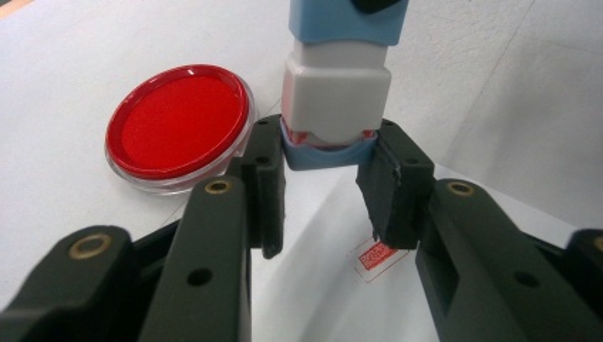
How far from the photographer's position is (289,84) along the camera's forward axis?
0.088 m

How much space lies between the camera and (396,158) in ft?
0.258

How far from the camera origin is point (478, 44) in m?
0.178

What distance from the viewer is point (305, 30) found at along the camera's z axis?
7.8cm

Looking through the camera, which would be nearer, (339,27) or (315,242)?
(339,27)

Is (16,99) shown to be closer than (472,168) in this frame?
No

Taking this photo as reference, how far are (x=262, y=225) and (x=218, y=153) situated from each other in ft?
0.247

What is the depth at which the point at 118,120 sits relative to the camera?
0.164 m

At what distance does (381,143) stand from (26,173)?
0.651ft

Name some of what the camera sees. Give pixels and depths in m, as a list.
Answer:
- small blue-and-white stamp (334, 97): 0.088 m

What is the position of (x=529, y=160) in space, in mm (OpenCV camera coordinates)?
(100, -5, 135)

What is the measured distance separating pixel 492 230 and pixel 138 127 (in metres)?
0.163

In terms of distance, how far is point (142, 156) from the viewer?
0.150 m

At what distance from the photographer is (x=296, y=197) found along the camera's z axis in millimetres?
141

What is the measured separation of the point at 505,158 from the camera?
13.7cm

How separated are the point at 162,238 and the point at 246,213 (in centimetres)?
2.0

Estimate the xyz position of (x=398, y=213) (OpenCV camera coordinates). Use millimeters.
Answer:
(25, 11, 80)

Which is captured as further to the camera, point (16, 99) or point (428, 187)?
point (16, 99)
